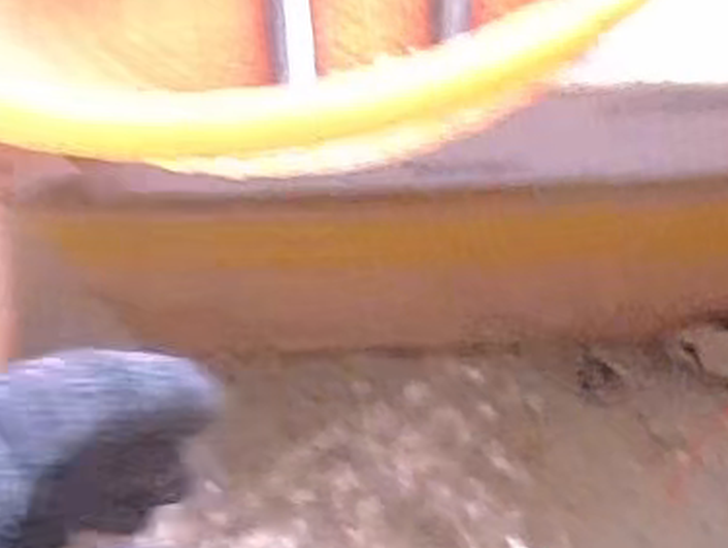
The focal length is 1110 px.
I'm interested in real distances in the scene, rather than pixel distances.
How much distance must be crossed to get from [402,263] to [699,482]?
23.2cm

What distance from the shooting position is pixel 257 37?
50.6 cm

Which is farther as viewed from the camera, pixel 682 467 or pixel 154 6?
pixel 682 467

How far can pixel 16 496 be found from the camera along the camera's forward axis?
9.68 inches

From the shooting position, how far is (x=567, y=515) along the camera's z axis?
68.9 centimetres

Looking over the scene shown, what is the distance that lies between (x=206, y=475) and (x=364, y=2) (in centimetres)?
33.4

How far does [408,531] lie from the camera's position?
650 millimetres

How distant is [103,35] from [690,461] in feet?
1.389

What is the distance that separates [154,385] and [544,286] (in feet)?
1.466

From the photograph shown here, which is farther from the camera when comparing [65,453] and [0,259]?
[0,259]

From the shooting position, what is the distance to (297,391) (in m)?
0.747

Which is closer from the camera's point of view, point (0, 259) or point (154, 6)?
point (154, 6)

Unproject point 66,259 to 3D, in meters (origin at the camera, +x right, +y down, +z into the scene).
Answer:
(-0.166, -0.008, 0.669)

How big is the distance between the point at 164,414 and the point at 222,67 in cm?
25.5

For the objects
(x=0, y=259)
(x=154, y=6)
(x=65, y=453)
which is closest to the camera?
(x=65, y=453)

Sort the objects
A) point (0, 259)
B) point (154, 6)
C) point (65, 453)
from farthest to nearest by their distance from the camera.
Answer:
point (0, 259)
point (154, 6)
point (65, 453)

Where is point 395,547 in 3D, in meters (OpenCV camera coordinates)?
(0.019, 0.157, 0.643)

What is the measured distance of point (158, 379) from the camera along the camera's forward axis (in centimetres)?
28.1

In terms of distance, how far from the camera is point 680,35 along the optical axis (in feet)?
1.629

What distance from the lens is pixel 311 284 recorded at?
709mm

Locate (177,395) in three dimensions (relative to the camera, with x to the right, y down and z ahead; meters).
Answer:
(-0.045, 0.030, 0.286)

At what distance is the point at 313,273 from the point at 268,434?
111 millimetres

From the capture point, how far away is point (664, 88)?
1.548ft
